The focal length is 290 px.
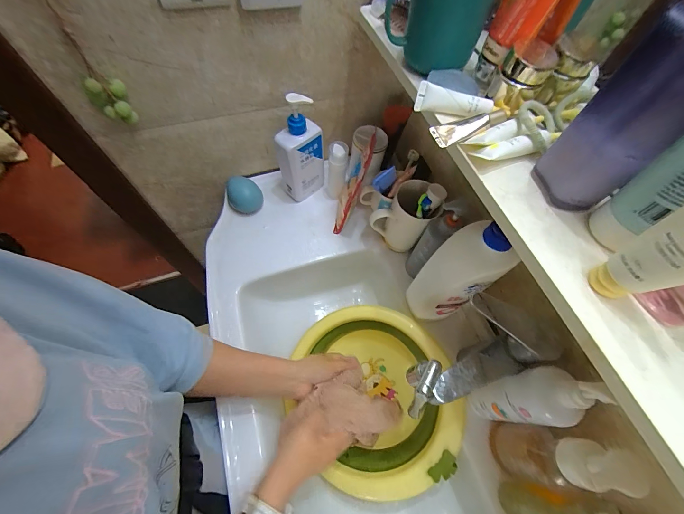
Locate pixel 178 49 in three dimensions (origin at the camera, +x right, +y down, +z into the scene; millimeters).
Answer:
(-222, -281, 393)

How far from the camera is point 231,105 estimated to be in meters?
0.486

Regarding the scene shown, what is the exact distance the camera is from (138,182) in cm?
55.9

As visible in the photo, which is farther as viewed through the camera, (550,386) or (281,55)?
(281,55)

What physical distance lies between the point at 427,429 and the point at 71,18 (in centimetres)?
73.2

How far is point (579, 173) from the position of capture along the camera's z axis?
22.8cm

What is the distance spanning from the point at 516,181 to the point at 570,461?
0.310 m

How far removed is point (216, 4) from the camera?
1.215 ft

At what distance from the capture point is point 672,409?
186 millimetres

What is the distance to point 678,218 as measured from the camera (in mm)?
172

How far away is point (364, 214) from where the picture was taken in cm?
60.8

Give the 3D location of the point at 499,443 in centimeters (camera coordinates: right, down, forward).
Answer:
(22.9, 27.1, 42.3)

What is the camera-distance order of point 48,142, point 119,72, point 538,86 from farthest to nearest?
point 48,142 → point 119,72 → point 538,86

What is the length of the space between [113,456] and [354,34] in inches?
23.05

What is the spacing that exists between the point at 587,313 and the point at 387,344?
1.262 feet

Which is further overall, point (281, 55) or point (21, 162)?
point (21, 162)

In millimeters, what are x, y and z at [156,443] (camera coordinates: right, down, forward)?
(-154, 155, 241)

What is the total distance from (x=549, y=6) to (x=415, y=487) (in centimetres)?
60.3

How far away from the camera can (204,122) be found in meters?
0.499

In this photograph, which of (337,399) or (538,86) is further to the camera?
(337,399)

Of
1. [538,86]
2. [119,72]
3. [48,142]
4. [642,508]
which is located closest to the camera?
[538,86]

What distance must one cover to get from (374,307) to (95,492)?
15.62 inches

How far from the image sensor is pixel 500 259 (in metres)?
0.345
